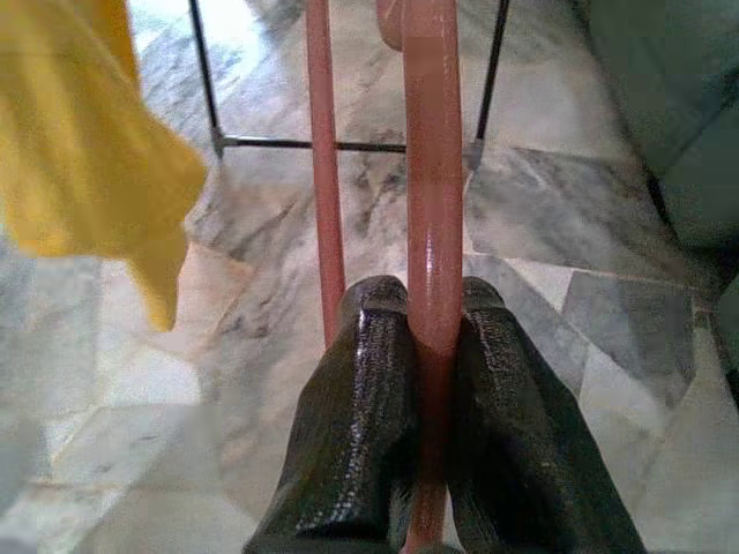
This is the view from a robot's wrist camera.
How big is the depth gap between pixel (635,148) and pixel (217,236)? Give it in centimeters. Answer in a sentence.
Pixel (635,148) is farther by 15.9 centimeters.
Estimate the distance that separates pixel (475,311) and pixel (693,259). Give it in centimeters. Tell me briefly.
About 108.2 centimeters apart.
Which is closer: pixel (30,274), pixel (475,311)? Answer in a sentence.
Pixel (475,311) is closer.
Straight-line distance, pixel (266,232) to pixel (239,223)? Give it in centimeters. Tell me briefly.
Roughly 6.0 centimeters.
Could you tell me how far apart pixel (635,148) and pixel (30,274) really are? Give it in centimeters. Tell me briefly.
approx 130.9 centimeters
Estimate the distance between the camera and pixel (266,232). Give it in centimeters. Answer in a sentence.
The camera is 94.0 centimeters from pixel (266,232).
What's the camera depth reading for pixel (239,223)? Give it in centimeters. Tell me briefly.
Roughly 94.9 centimeters.
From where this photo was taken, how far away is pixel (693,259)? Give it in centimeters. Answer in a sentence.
That's 94.7 centimeters.
